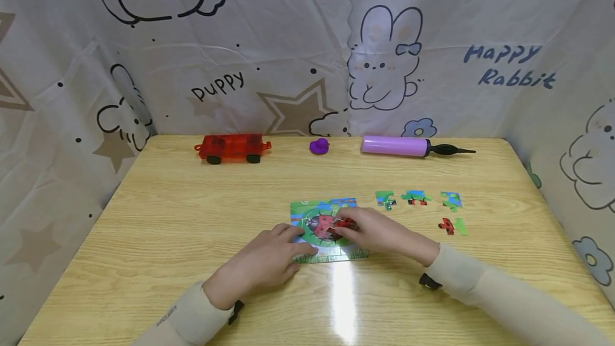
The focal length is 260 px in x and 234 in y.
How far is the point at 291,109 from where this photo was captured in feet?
2.133

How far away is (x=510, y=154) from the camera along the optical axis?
644 millimetres

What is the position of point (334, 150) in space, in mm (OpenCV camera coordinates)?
(72, -68, 687)

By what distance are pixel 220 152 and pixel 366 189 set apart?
0.382m

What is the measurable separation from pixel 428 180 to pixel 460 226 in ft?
0.434

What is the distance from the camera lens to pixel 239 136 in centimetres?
66.8

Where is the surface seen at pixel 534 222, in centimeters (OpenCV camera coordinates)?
(47.9, 11.5, 53.1)

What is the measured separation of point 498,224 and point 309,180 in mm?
421

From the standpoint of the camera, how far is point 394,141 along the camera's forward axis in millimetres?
636

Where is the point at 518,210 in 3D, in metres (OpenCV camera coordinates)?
(0.461, 0.091, 0.552)

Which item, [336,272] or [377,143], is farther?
[377,143]

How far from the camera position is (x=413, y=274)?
0.476 metres

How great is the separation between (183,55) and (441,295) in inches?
29.02

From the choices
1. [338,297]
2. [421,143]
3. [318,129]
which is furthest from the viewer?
[318,129]

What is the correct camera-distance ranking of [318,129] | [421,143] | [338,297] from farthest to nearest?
[318,129]
[421,143]
[338,297]

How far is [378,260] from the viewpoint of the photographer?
497mm

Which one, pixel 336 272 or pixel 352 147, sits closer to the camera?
pixel 336 272

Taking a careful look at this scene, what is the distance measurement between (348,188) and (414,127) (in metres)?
0.268

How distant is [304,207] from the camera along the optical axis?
579 mm

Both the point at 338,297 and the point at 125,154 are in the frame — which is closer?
the point at 338,297

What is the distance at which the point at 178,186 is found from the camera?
2.077 ft

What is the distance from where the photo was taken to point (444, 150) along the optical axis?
0.641 metres

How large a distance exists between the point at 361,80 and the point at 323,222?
1.183 ft
